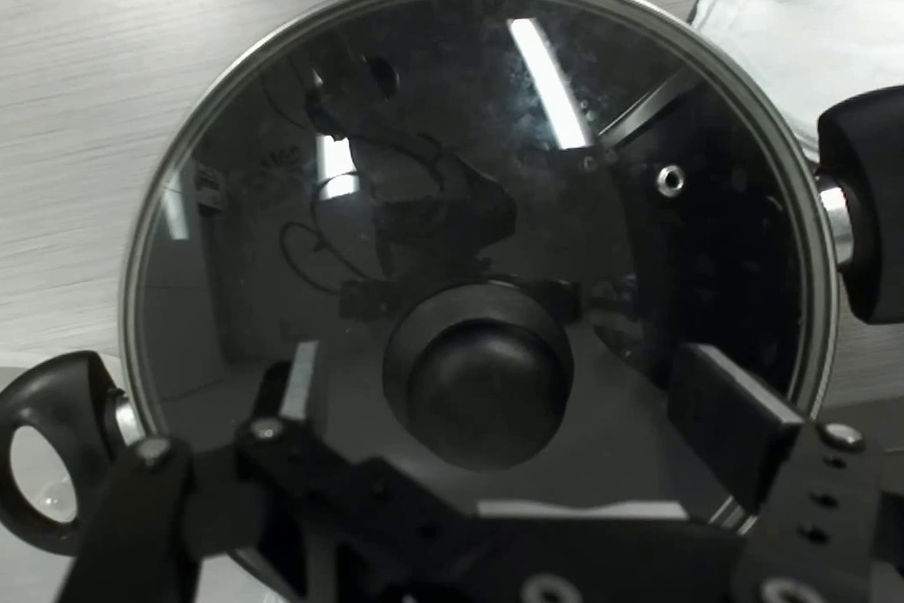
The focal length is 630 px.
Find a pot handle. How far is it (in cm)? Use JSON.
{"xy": [888, 199], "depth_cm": 20.5}
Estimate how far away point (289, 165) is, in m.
0.21
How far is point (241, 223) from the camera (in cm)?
21.3
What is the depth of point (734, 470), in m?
0.13
